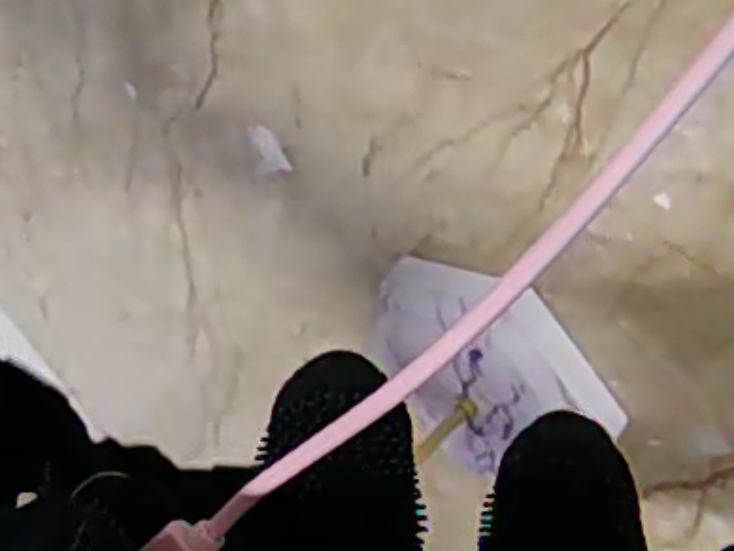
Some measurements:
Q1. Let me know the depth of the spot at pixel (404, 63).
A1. approximately 29.2 centimetres

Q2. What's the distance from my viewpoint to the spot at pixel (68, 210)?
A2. approximately 52.9 centimetres

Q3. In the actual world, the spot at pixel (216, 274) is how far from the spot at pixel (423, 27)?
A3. approximately 20.3 centimetres

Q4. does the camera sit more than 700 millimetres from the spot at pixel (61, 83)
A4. no

